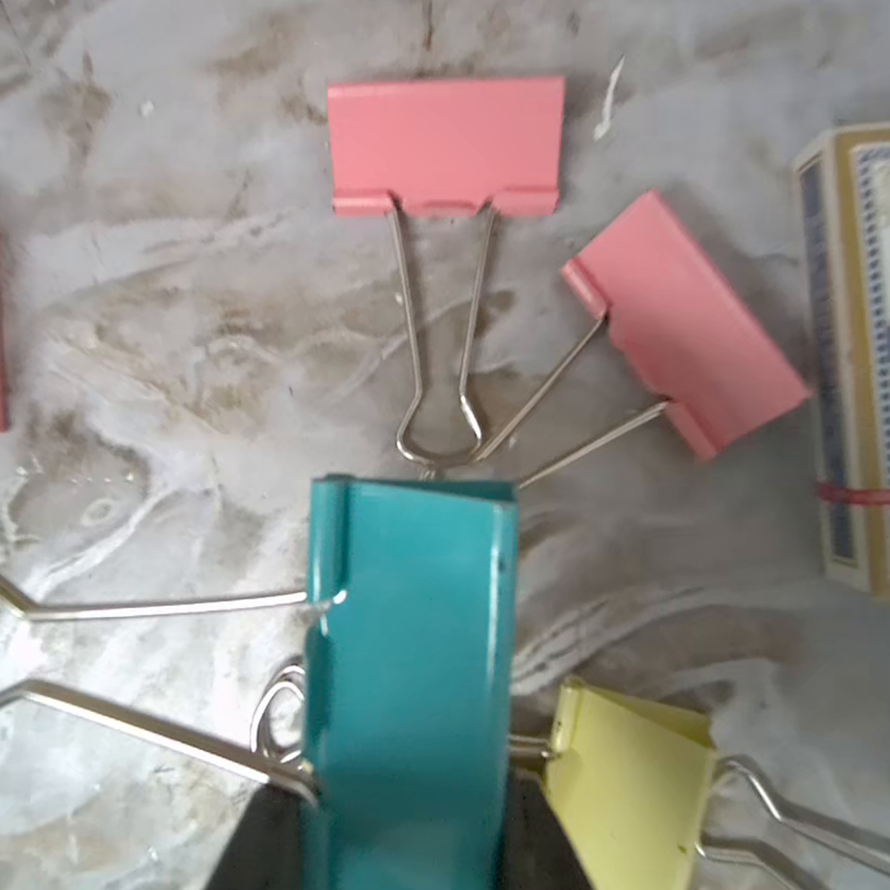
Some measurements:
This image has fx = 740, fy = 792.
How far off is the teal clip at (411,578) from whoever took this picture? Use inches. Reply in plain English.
Roughly 3.4 inches from the viewpoint.
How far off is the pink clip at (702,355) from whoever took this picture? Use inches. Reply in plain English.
Roughly 6.0 inches from the viewpoint.
